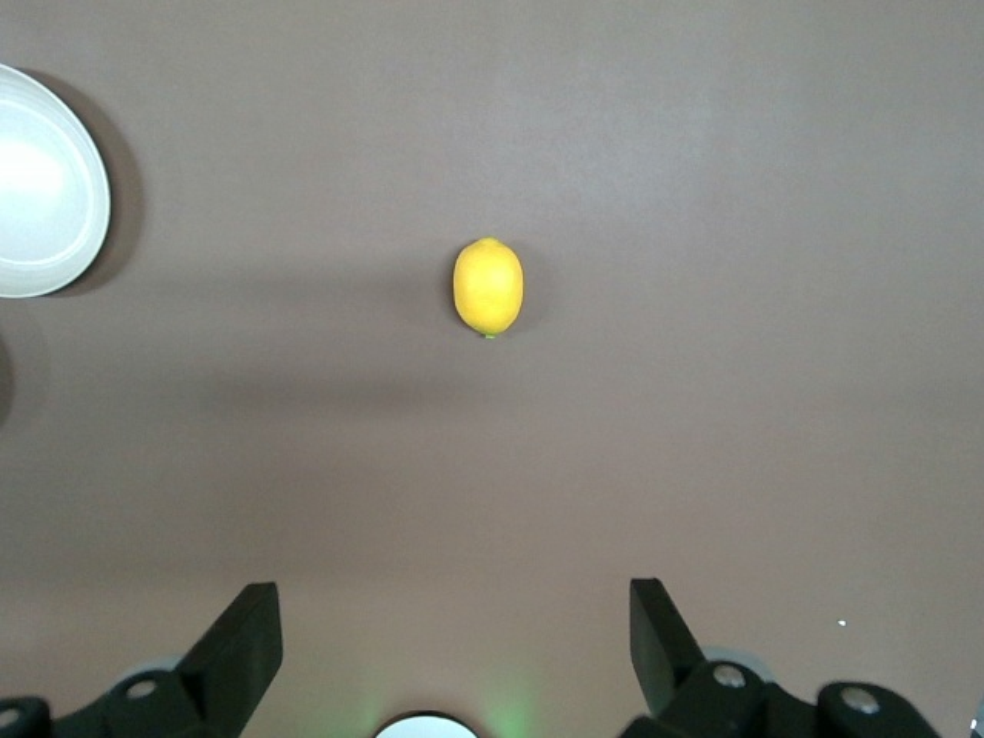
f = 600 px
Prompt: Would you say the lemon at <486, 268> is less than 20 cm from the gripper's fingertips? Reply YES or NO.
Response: NO.

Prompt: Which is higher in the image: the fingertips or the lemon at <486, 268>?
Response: The lemon at <486, 268>.

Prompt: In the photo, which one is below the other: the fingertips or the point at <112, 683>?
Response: The point at <112, 683>.

